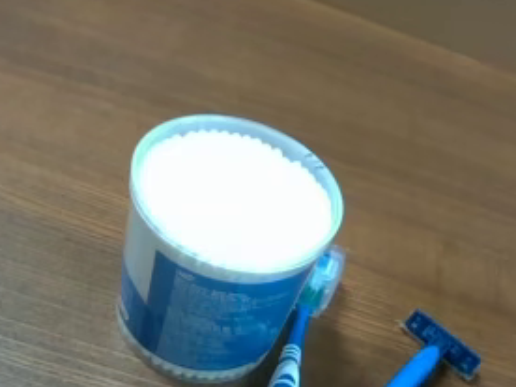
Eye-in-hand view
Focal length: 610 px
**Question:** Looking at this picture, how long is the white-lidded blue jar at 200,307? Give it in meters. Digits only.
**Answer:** 0.109

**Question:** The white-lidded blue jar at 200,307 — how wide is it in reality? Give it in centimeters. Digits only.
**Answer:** 7.0

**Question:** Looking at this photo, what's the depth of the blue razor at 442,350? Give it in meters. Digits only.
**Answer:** 0.298

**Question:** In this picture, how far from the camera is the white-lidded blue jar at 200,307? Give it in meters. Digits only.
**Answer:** 0.223

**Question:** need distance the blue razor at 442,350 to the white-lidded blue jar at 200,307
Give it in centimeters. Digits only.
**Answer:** 13.7

